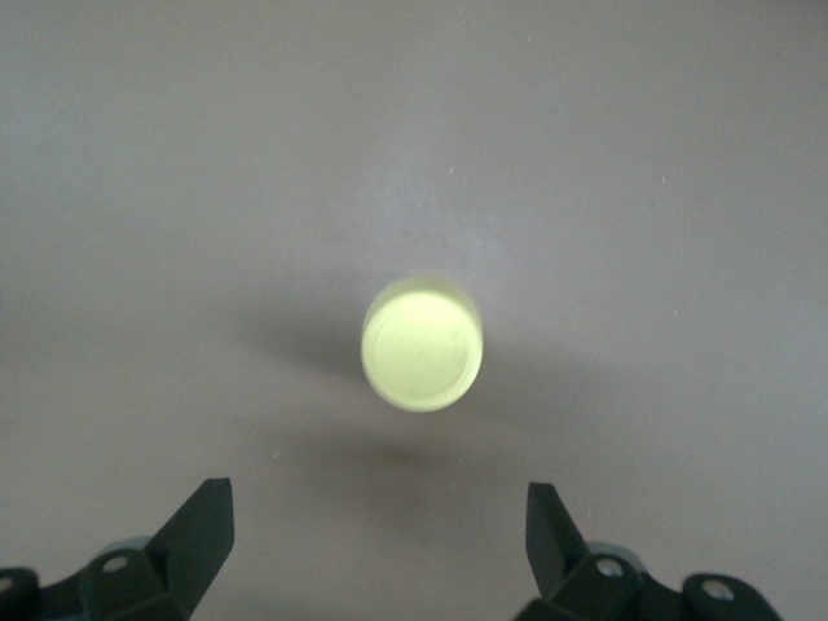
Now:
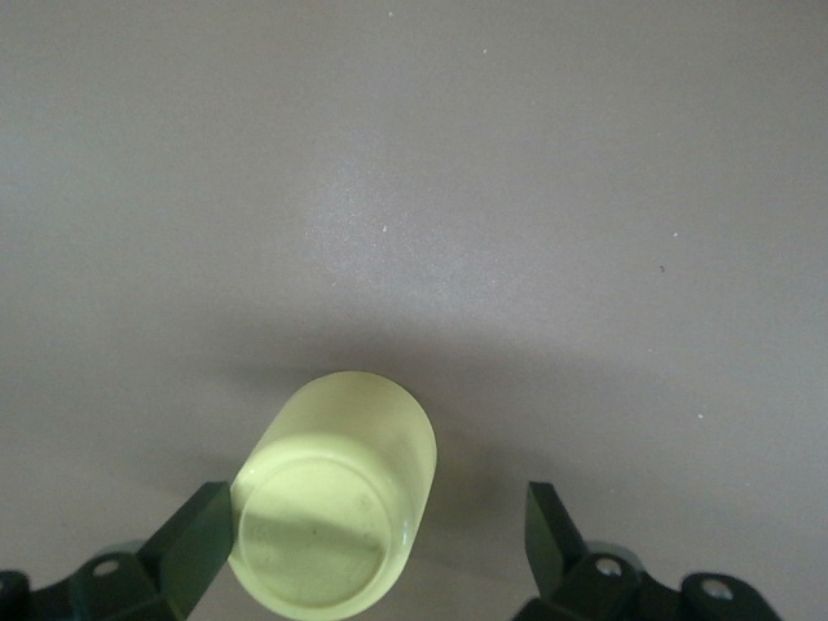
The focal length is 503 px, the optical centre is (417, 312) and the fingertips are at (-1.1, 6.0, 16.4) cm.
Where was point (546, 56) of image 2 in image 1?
[574, 43]
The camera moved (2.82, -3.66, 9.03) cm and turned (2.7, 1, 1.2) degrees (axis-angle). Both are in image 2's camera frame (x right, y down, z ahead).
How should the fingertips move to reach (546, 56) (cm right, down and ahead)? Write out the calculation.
In image 1: (574, 43)
Lens distortion: small, but the point shifts too little to triangulate reliably
Estimated depth ≈ 22.7 cm
Right of the camera ≈ 5.9 cm
Down from the camera ≈ -11.7 cm
From the fingertips = (right, down, depth) − fingertips = (5.9, -11.7, 22.7) − (-1.1, 6.0, 16.4) = (7.0, -17.7, 6.3) cm
Between the fingers? no
